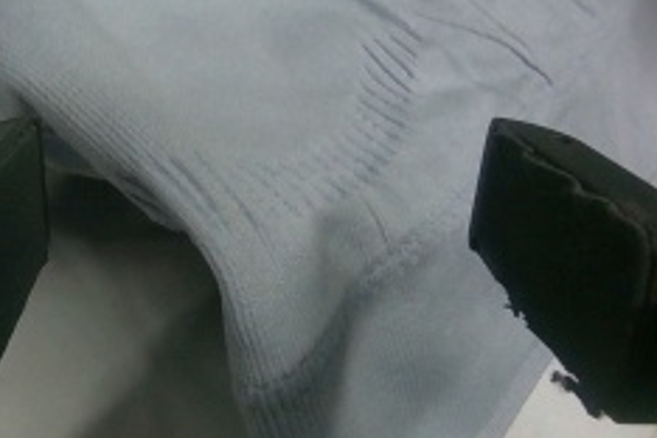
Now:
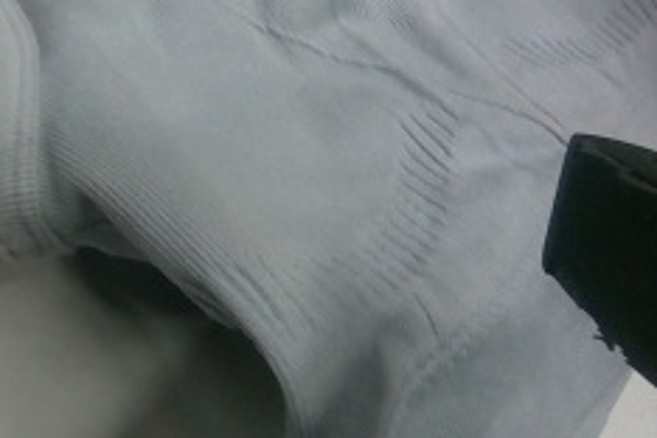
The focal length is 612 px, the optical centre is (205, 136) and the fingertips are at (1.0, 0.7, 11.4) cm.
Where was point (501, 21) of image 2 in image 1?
out of view
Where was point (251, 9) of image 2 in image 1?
out of view
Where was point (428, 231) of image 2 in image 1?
[384, 146]
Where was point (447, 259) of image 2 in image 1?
[402, 171]
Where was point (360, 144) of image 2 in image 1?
[320, 63]
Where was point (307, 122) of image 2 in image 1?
[265, 41]
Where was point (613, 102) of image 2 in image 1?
[584, 28]
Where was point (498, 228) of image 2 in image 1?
[456, 144]
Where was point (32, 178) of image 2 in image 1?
out of view
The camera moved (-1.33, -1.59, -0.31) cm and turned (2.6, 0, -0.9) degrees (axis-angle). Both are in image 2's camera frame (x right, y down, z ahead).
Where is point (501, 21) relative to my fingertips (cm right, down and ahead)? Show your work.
In image 1: out of view, so can't triangulate
Depth by eye ≈ 23.1 cm
Right of the camera = (x - centre x) · depth / focal length = (501 - 205) · 23.1 / 612 = 11.2 cm
Down from the camera = (y - centre y) · depth / focal length = (21 - 136) · 23.1 / 612 = -4.3 cm
Offset = (right, down, depth) - fingertips = (11.2, -4.3, 23.1) - (1.0, 0.7, 11.4) = (10.2, -5.0, 11.7) cm
Between the fingers? no
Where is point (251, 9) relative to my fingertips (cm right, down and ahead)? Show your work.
In image 1: out of view, so can't triangulate
Depth by eye ≈ 20.3 cm
Right of the camera = (x - centre x) · depth / focal length = (251 - 205) · 20.3 / 612 = 1.5 cm
Down from the camera = (y - centre y) · depth / focal length = (9 - 136) · 20.3 / 612 = -4.2 cm
Offset = (right, down, depth) - fingertips = (1.5, -4.2, 20.3) - (1.0, 0.7, 11.4) = (0.5, -4.9, 8.9) cm
Between the fingers? no
